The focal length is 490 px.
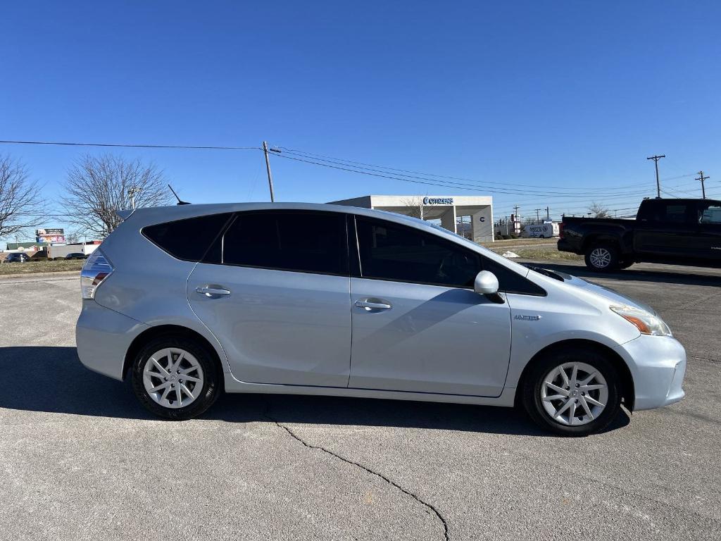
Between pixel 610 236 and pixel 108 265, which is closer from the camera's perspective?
pixel 108 265

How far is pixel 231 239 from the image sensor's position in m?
3.84

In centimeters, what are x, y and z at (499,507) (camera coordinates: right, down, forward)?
(75, 128, 262)

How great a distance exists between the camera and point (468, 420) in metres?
3.78

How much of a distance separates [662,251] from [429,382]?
1136 cm

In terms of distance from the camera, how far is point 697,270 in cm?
1460

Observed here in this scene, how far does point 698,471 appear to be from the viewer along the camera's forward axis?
2996 mm

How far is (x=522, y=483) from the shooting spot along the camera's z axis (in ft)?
9.40

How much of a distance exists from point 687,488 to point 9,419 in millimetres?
4763

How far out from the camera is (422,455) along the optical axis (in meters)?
3.20

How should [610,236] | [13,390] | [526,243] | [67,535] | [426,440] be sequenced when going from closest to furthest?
[67,535] → [426,440] → [13,390] → [610,236] → [526,243]

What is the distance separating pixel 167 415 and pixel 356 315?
1.68 meters

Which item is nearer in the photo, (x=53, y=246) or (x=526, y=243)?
(x=526, y=243)

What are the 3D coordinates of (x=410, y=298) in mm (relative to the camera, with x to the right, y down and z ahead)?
(360, 202, 3518)

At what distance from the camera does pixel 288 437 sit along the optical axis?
3490 mm

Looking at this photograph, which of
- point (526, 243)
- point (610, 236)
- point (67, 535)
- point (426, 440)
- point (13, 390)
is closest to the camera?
point (67, 535)

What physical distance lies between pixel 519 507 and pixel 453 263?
1677 millimetres

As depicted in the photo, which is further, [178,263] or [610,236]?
[610,236]

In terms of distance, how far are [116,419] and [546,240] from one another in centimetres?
4863

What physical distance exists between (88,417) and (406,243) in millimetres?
2873

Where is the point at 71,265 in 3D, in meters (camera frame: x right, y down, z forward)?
(-12.96, -0.24, 21.75)

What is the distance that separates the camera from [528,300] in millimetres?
3508

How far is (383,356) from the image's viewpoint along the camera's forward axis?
3.55 m
